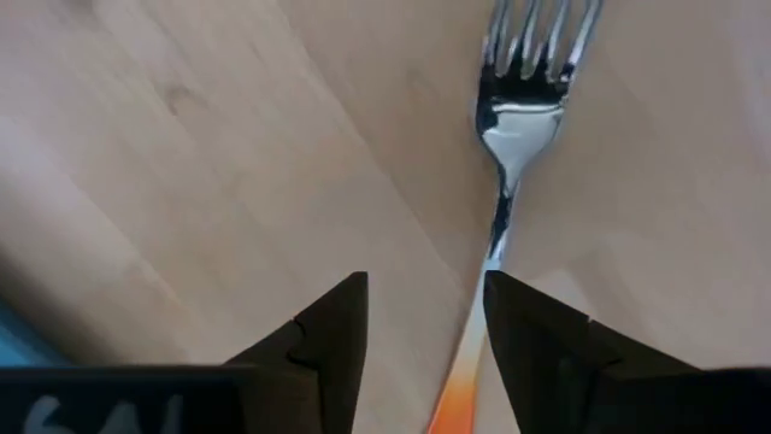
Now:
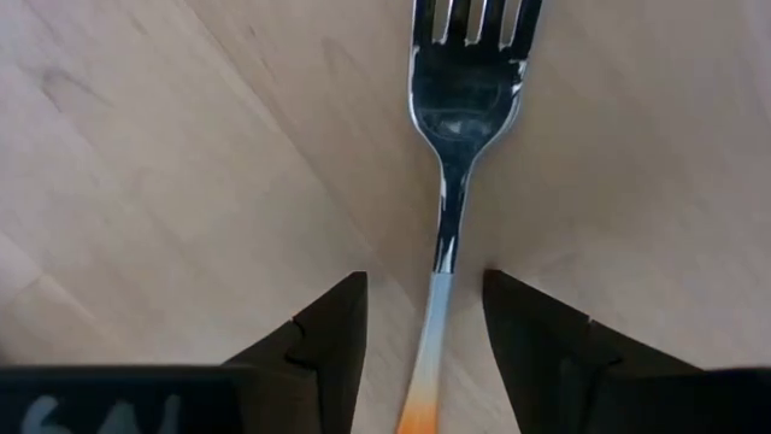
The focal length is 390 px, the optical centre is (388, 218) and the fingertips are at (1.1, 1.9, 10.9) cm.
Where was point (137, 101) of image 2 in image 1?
[244, 113]
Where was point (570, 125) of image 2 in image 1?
[602, 142]
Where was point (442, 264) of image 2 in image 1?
[492, 254]
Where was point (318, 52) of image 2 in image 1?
[402, 82]
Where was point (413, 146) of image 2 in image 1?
[473, 156]
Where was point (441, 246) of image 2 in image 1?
[492, 239]
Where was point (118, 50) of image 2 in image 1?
[235, 71]
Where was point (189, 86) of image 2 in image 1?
[290, 102]
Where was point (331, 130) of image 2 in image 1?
[406, 143]
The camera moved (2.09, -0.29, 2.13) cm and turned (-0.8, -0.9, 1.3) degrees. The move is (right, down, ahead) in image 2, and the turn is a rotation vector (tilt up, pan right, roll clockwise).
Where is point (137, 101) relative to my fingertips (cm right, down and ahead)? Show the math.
Same point in image 1: (244, 113)
Lens distortion: small
Without the rotation = (244, 113) rotated by (0.8, 0.9, -1.3) degrees = (248, 111)
Disparity in x = 248 − 137 = 111 px
Pixels from centre = 248 − 388 = -140 px
Depth = (focal length × move right − pixels from centre × move ahead) ÷ disparity = (390 × 2.09 − (-140) × 2.13) ÷ 111 = (815.1 − (-298.2)) ÷ 111 = 1113.3 ÷ 111 = 10.0 cm
Right of the camera = (x − centre x) × depth ÷ focal length = (137 − 388) × 10.0 ÷ 390 = -6.4 cm
Down from the camera = (y − centre y) × depth ÷ focal length = (101 − 218) × 10.0 ÷ 390 = -3.0 cm
Offset = (right, down, depth) − fingertips = (-6.4, -3.0, 10.0) − (1.1, 1.9, 10.9) = (-7.5, -4.9, -0.9) cm
Between the fingers? no
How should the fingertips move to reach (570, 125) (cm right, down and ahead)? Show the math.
Same point in image 1: (602, 142)
Lens distortion: small
Without the rotation = (602, 142) rotated by (0.8, 0.9, -1.3) degrees = (609, 131)
Disparity in x = 609 − 570 = 39 px
Pixels from centre = 609 − 388 = 221 px
Depth = (focal length × move right − pixels from centre × move ahead) ÷ disparity = (390 × 2.09 − 221 × 2.13) ÷ 39 = (815.1 − 470.73) ÷ 39 = 344.37 ÷ 39 = 8.8 cm
Right of the camera = (x − centre x) × depth ÷ focal length = (570 − 388) × 8.8 ÷ 390 = 4.1 cm
Down from the camera = (y − centre y) × depth ÷ focal length = (125 − 218) × 8.8 ÷ 390 = -2.1 cm
Offset = (right, down, depth) − fingertips = (4.1, -2.1, 8.8) − (1.1, 1.9, 10.9) = (3.0, -4.0, -2.1) cm
Between the fingers? no
